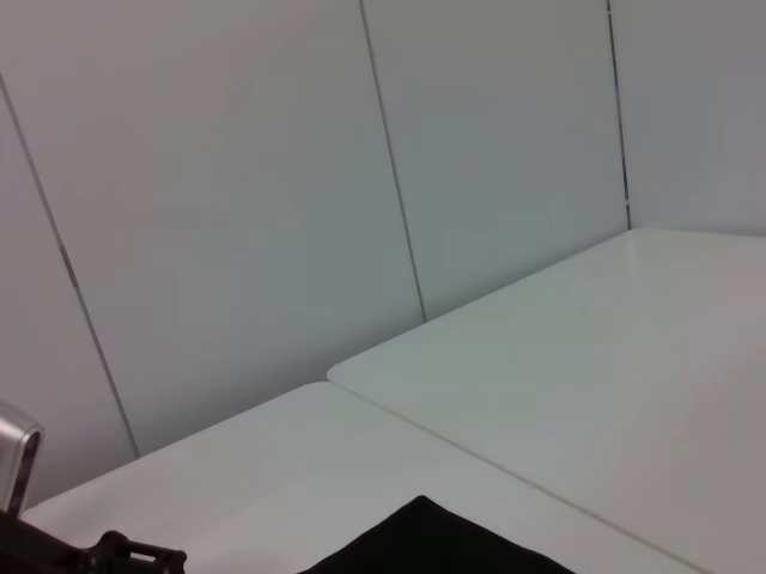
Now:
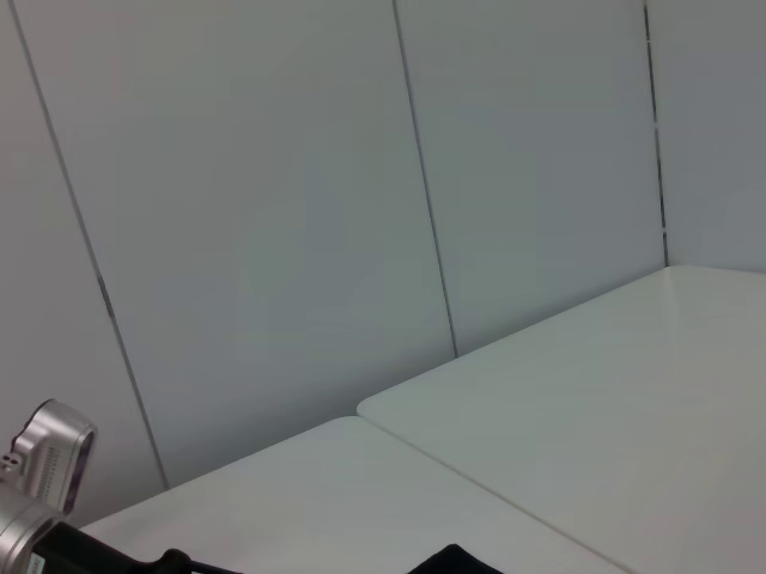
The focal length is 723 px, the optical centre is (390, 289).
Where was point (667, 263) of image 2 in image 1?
[630, 227]
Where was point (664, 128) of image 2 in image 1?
[626, 91]
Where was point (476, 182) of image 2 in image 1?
[441, 147]
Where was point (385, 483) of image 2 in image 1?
[355, 443]
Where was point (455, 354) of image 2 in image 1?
[424, 318]
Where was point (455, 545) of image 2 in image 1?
[423, 497]
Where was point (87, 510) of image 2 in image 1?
[58, 481]
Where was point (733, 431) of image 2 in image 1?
[691, 381]
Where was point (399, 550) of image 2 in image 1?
[368, 505]
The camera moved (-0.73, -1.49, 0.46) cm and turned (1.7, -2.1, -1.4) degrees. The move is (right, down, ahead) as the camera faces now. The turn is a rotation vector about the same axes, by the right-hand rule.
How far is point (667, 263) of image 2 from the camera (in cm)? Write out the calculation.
Same point in image 1: (630, 227)
Lens distortion: small
Corrected for the turn = (630, 227) rotated by (-1.7, 2.1, 1.4) degrees = (660, 254)
Disparity in y = 254 − 263 = -9 px, too small to triangulate
Depth ≈ 111.5 cm
